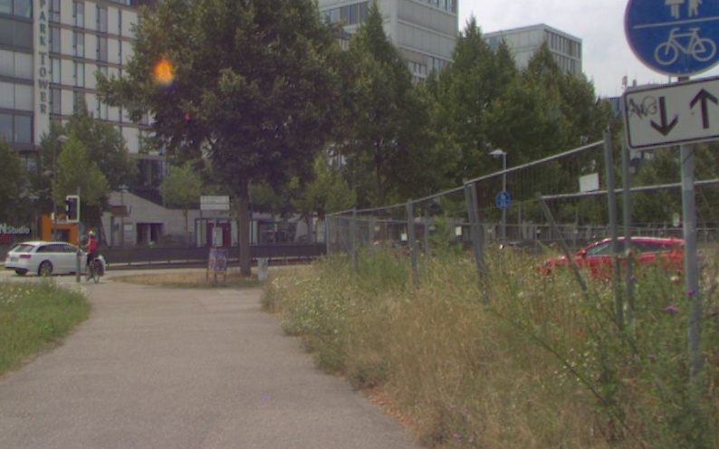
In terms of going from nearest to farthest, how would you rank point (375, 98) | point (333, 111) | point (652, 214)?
1. point (333, 111)
2. point (375, 98)
3. point (652, 214)

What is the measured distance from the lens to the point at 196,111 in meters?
29.9

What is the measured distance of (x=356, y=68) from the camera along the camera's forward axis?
3264 cm

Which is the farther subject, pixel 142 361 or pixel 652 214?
pixel 652 214

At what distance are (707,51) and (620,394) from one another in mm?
1900

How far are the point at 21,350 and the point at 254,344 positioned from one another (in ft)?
10.5

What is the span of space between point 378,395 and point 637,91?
12.8 ft

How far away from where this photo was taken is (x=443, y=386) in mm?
6407

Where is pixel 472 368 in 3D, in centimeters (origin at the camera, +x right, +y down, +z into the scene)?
(88, 112, 732)

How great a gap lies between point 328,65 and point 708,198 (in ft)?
206

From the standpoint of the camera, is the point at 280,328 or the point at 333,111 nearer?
the point at 280,328

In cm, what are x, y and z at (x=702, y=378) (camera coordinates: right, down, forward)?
(144, 64, 409)

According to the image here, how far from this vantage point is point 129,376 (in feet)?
30.9

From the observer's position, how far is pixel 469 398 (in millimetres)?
6751

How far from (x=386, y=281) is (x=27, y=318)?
6208 mm

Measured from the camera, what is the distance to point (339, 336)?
10463 millimetres

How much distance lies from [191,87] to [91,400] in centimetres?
2476

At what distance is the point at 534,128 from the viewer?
4832 centimetres

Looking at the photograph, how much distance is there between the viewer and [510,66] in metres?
51.5

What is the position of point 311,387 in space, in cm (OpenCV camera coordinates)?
(-48, 152, 856)

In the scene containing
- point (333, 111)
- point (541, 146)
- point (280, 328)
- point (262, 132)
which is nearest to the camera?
point (280, 328)

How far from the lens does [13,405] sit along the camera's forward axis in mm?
7743

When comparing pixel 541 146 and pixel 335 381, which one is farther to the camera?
pixel 541 146
